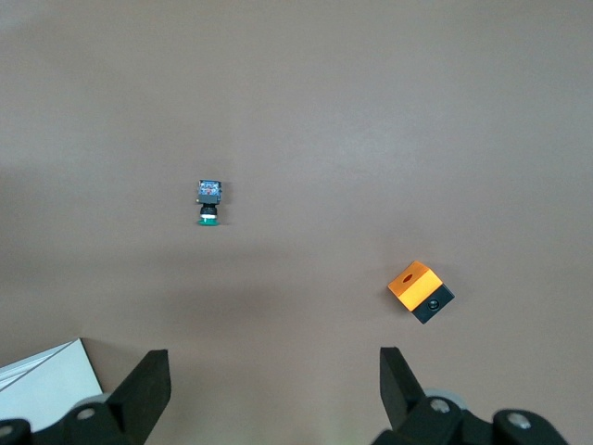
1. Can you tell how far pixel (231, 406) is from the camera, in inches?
About 27.2 inches from the camera.
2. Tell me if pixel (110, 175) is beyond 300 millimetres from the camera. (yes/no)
yes
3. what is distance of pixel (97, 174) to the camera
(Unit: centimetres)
I'd estimate 64.6 centimetres.
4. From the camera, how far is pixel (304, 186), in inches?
I'd estimate 25.5 inches.
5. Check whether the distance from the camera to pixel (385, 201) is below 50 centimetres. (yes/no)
no
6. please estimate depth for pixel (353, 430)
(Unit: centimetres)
Pixel (353, 430) sits about 69.7 centimetres away.
